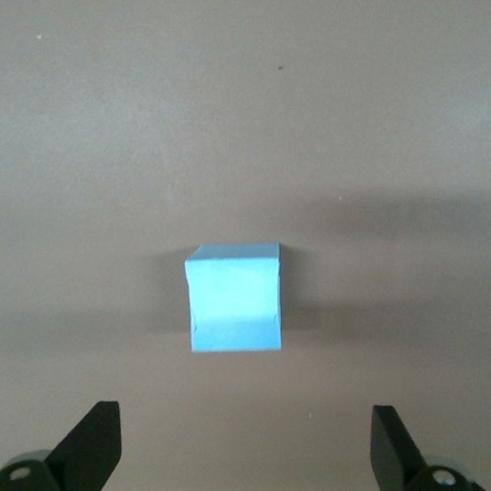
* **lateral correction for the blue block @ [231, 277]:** 1.6 centimetres left.
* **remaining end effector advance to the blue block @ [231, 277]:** 10.7 centimetres.
